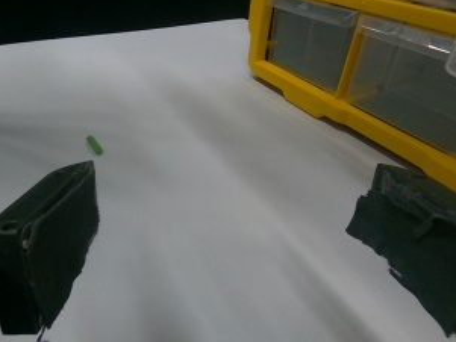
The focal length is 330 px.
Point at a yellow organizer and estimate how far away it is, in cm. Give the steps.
Position in the image: (379, 37)
Opposite edges: (368, 137), (437, 9)
Size in the image = √((437 - 368)² + (137 - 9)²) = 145 px
Actual size ≈ 11.0 cm
Distance = focal length · actual size / size in the image = 330 · 11.0 / 145 = 25.0 cm
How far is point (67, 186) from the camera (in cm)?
8.0
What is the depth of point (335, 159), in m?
0.29
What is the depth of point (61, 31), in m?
1.01
